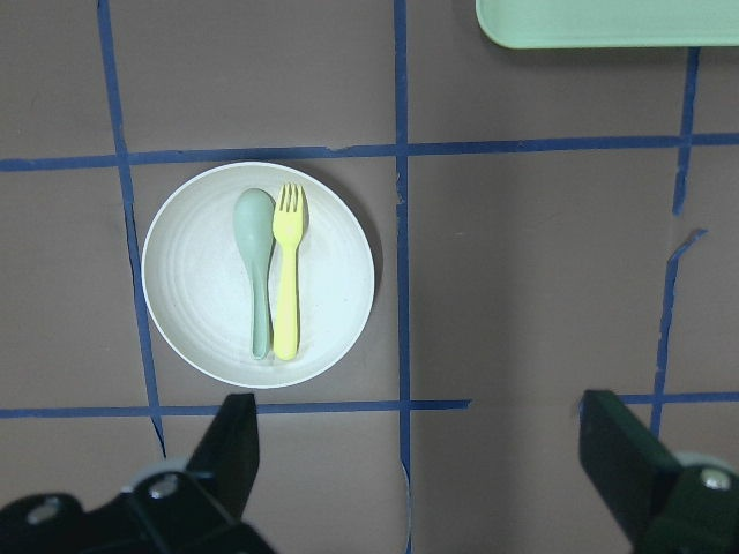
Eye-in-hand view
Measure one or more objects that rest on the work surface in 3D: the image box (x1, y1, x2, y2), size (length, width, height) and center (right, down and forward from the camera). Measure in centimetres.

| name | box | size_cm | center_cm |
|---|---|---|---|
| white plate | [142, 162, 374, 388] | [19.4, 19.2, 2.3] | [-9.5, 0.1, 47.6] |

